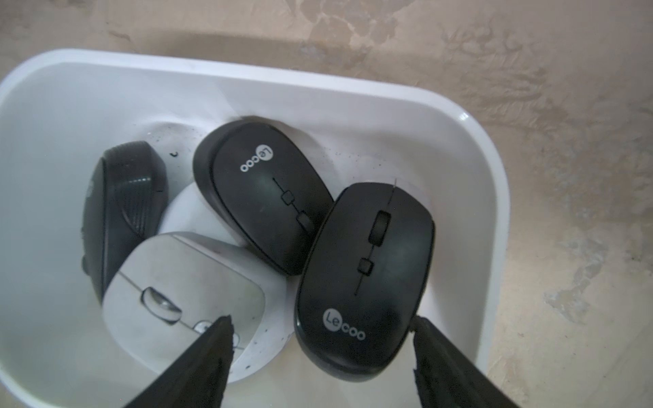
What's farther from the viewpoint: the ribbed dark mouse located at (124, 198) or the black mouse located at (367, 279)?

the ribbed dark mouse

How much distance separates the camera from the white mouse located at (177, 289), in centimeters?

roughly 11.5 centimeters

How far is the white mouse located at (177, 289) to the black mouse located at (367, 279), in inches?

roughly 3.7 inches

